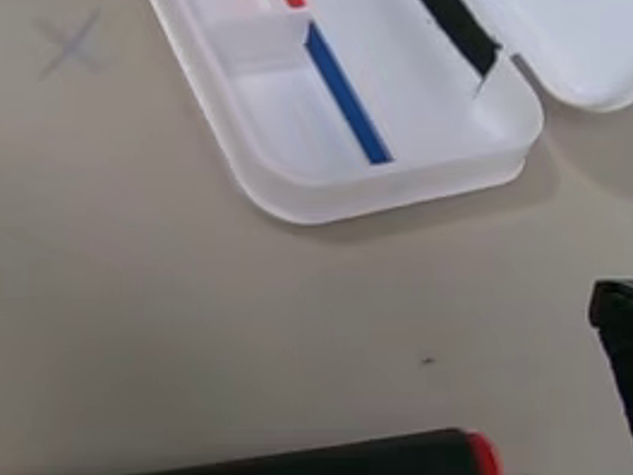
Taking depth into account, the spot at column 579, row 166 and the faint pen cross seen at column 73, row 41 are 154 millimetres apart.
The camera sees the spot at column 25, row 34 at a depth of 260 millimetres.
The range from the camera to the spot at column 356, row 70 is 279 millimetres.
The faint pen cross seen at column 73, row 41 has a depth from the camera of 264 millimetres.
The z-distance from the camera to the spot at column 425, row 58 is 288 millimetres.
In this image, the depth of the spot at column 392, row 274 is roughly 243 millimetres.
Measured from the camera, the spot at column 137, row 58 is 267 millimetres away.
The distance between the lens and the spot at column 425, row 447 is 196 millimetres.
